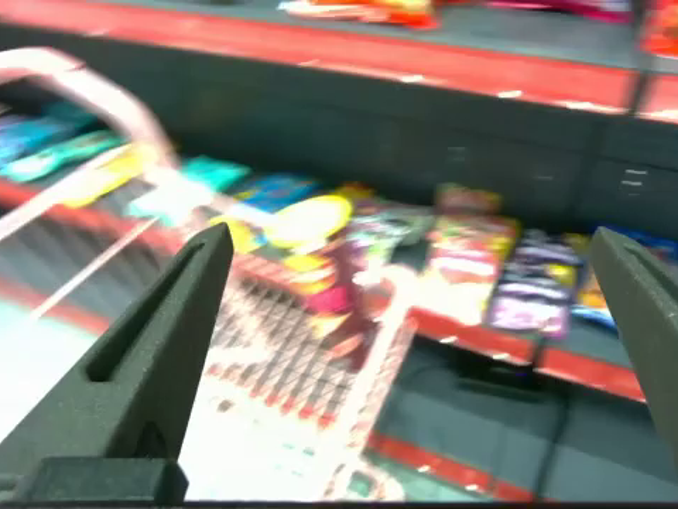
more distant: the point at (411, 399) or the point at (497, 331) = the point at (411, 399)
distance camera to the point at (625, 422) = 960 mm
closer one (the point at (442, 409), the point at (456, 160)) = the point at (456, 160)
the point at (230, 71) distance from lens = 956 mm
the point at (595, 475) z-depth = 898 mm
